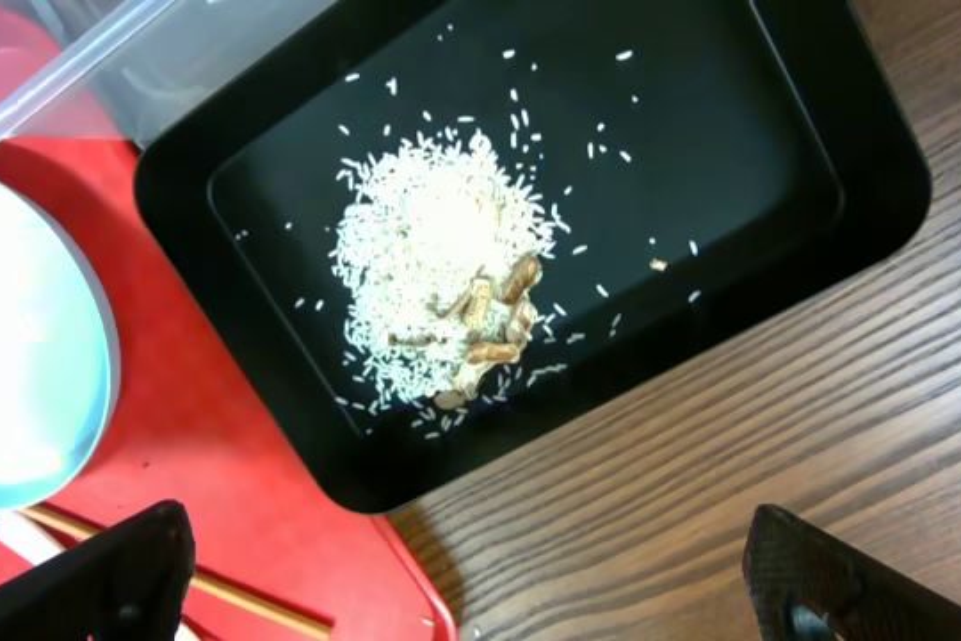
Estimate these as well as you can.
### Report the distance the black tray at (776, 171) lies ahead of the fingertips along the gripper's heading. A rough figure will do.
18 centimetres.

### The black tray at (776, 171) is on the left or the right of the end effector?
Right.

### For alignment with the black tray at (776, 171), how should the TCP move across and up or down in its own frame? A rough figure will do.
13 centimetres right; 3 centimetres up.

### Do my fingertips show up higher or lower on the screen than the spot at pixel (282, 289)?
Lower.

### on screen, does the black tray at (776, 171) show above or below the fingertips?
Above.

